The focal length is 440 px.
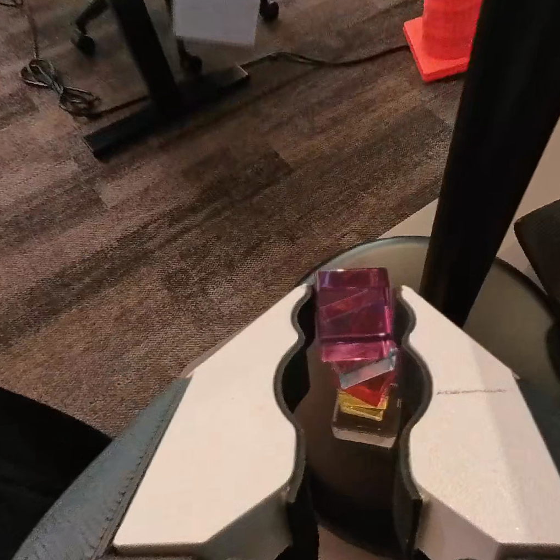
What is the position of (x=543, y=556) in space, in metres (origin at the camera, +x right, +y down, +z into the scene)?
(0.037, 0.039, 0.053)

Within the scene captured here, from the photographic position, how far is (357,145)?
4.685 feet

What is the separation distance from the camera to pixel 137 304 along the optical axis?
1.23 meters

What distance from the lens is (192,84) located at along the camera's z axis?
1.61 meters

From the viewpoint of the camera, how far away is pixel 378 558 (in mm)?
265

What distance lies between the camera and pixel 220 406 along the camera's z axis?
3.50 inches

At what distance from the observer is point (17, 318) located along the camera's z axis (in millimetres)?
1259

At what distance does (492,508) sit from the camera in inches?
2.35

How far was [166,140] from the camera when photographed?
1.54 meters

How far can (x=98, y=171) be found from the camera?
1501mm
